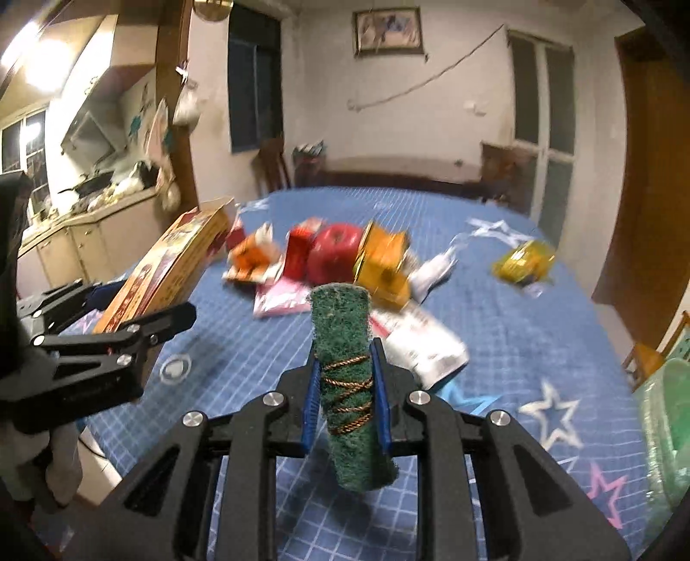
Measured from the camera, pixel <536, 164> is 164 cm away.
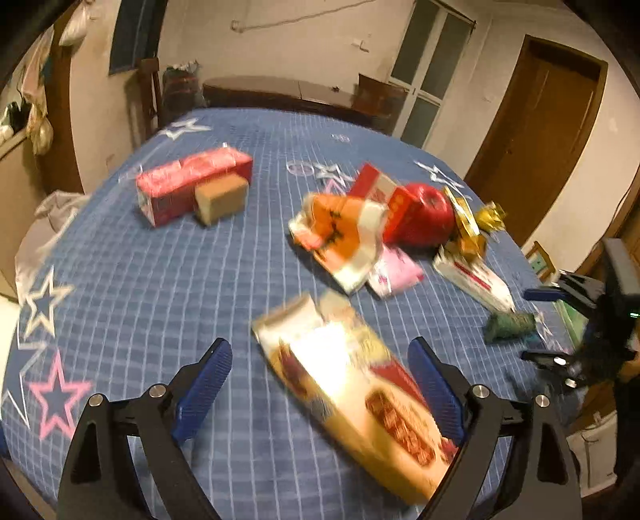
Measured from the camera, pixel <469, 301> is 25 cm away.
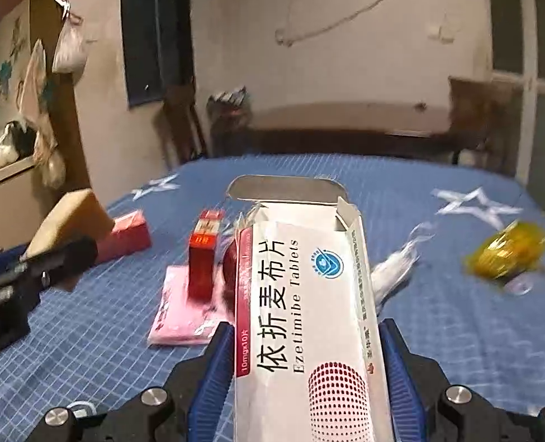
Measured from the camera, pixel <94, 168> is 155 cm away.
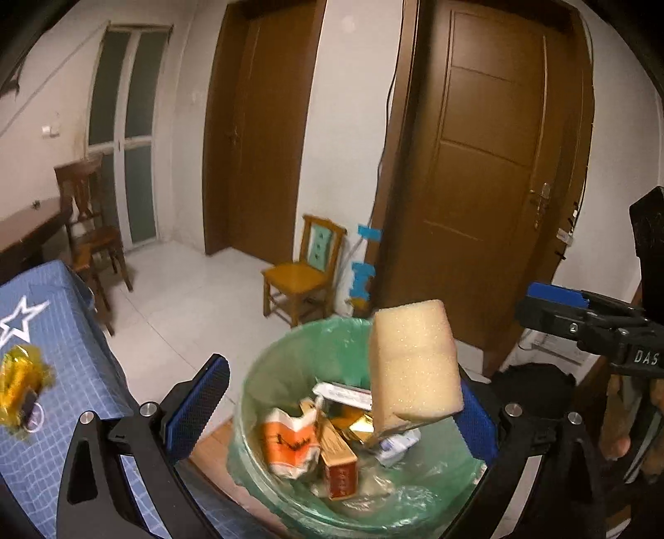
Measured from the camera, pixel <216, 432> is 67 cm away.
